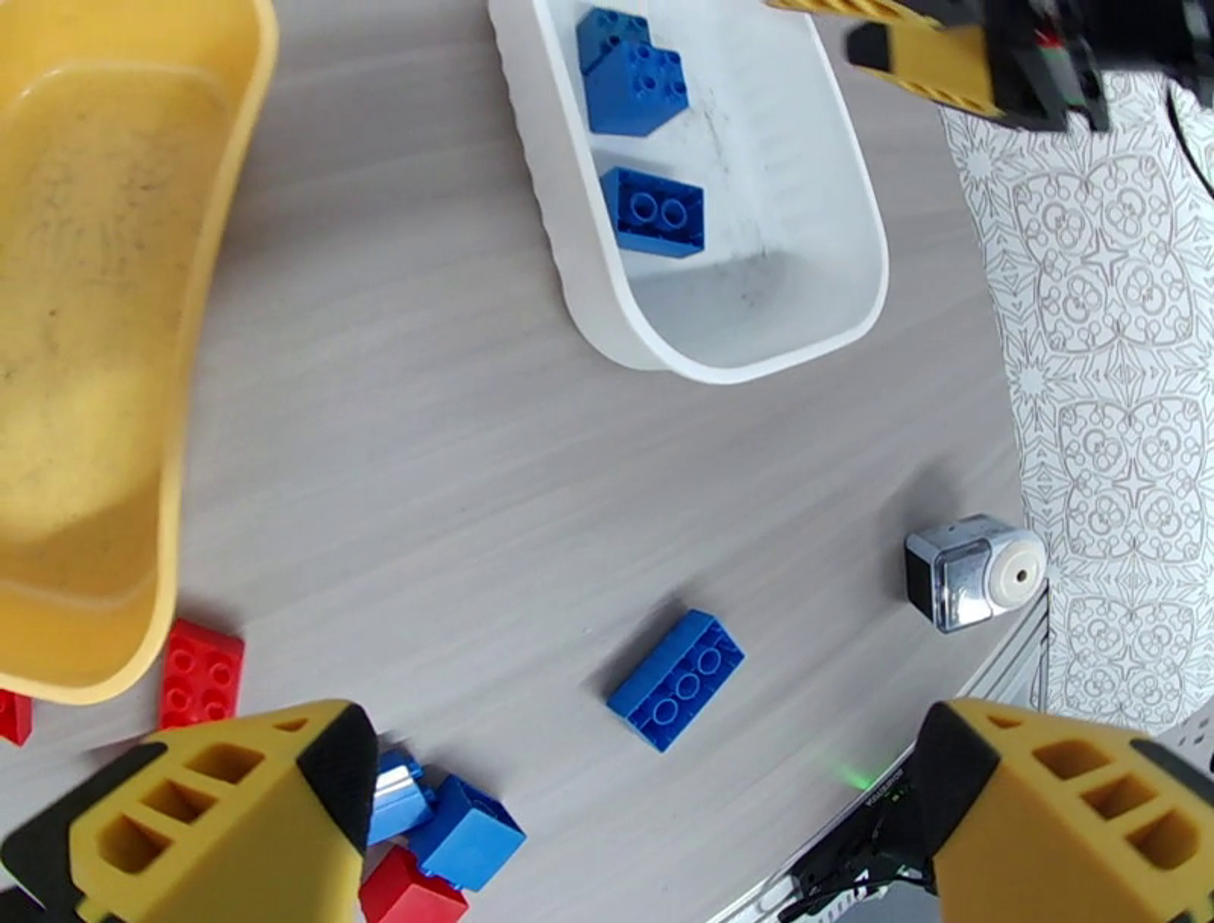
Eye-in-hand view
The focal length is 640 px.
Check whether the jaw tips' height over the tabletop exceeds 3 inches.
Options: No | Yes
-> Yes
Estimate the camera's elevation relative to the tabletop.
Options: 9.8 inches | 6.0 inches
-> 9.8 inches
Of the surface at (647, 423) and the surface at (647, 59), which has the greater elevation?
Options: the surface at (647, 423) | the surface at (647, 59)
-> the surface at (647, 59)
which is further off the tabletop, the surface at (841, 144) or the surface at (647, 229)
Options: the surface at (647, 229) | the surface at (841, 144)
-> the surface at (841, 144)
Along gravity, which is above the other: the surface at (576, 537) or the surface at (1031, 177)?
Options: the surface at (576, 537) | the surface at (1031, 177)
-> the surface at (1031, 177)
